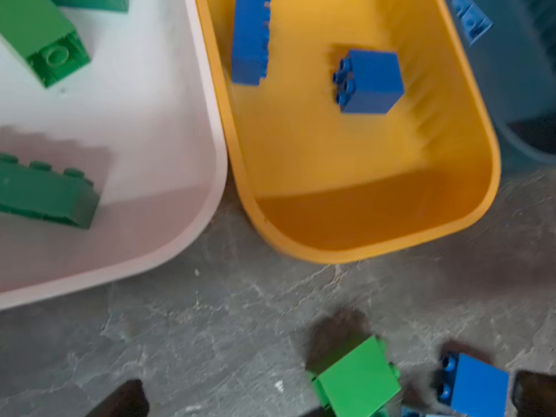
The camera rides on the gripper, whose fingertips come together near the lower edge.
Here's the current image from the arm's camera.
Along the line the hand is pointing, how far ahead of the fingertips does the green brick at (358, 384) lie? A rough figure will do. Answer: The green brick at (358, 384) is 3 in ahead.
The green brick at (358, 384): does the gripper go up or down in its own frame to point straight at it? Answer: Shift down.
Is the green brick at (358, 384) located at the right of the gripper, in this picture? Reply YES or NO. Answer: YES
